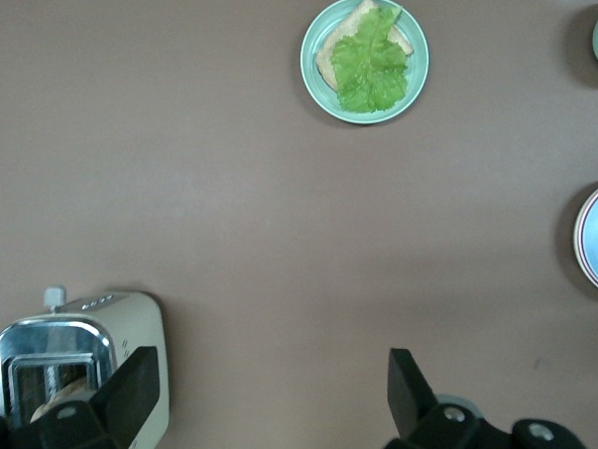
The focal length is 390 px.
how far is it pixel column 80, row 316 to pixel column 33, row 307
[cm] Just the number. 24.2
Estimate how far from the lens pixel column 517, row 36 is. [cm] Just the number. 62.4
Report the depth value at pixel column 296, row 195. [cm] Just the number. 63.3
